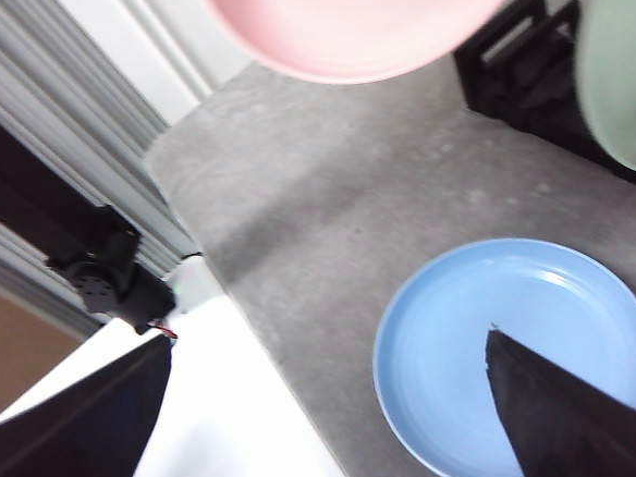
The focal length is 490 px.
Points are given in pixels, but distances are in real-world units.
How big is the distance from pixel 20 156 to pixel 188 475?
1.034 feet

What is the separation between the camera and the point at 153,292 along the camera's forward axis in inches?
22.24

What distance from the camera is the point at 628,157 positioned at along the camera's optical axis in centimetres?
37.1

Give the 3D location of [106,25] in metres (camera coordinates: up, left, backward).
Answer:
(0.575, 0.571, -1.336)

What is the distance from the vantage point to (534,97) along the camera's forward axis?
0.497 metres

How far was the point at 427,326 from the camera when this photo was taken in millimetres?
415

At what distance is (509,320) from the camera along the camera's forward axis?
0.388 metres

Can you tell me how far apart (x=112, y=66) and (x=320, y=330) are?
4.039 ft

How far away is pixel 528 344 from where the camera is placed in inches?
14.61

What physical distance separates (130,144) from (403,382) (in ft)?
4.491

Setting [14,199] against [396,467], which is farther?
[14,199]

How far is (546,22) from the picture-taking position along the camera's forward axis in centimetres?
47.5

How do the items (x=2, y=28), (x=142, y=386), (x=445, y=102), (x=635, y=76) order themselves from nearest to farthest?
(x=142, y=386)
(x=635, y=76)
(x=445, y=102)
(x=2, y=28)

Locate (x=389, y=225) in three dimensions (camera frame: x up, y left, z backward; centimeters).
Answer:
(1.3, -7.5, -51.6)

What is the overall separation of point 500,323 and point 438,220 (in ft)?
0.440

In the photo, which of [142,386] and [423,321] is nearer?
[142,386]

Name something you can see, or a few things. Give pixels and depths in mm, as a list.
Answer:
- blue plate [560,319]: 370 mm
- pink plate [353,15]: 329 mm

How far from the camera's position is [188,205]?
70.5 cm
